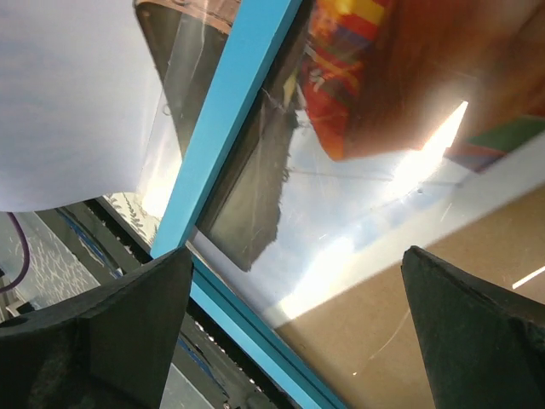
Input: Checking: how far is point (x=329, y=236) from my camera right now? In cm, please.
Output: 21.1 cm
Input: What is the distance between point (x=38, y=227) and point (x=329, y=236), measured point to point? In cm, please.
Output: 47.1 cm
Input: Is point (x=259, y=182) less than 9.7 cm out from the lens? Yes or no?
Output: no
Input: By what amount is point (x=38, y=227) deeper than point (x=266, y=45)? In cm, please.
Output: 36.7 cm
Input: Which sits in front relative to the camera, point (x=225, y=349) or point (x=151, y=341)?
Output: point (x=151, y=341)
Input: what is distance of point (x=213, y=334) to the camera
In cm, please.
Output: 36.6 cm
